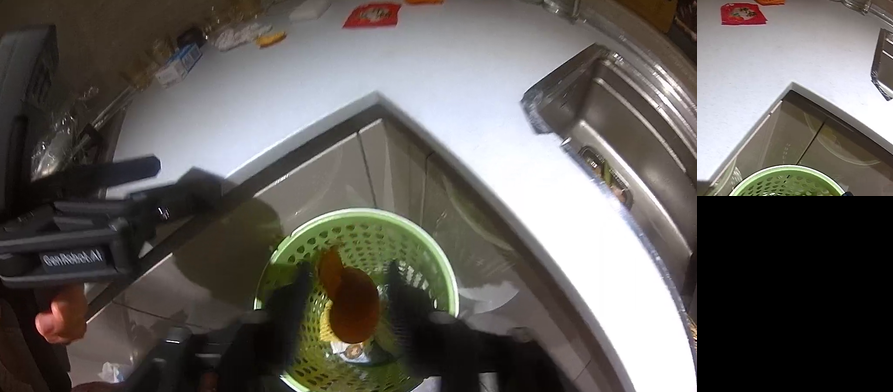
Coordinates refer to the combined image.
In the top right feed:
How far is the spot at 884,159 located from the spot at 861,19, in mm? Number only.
464
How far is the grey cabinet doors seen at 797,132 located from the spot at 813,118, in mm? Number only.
63
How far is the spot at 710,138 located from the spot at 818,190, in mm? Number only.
282
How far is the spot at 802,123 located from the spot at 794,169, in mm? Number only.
94
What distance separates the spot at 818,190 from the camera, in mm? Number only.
387
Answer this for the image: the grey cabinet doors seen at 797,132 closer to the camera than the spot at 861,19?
yes
